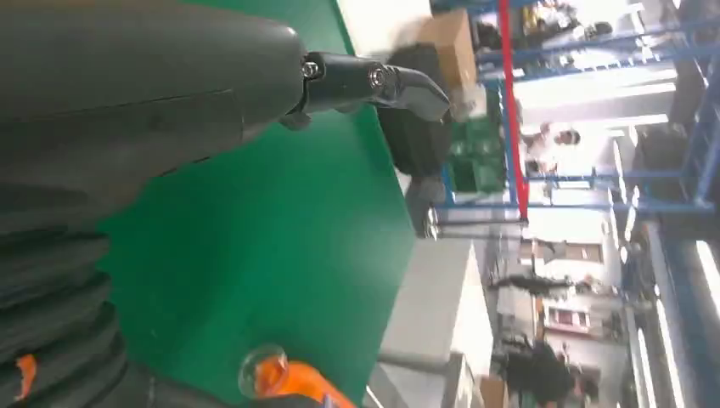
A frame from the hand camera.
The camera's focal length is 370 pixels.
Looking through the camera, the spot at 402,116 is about 0.722 metres away.
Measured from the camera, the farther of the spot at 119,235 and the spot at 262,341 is the spot at 262,341.
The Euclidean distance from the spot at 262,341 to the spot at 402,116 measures 0.487 metres.
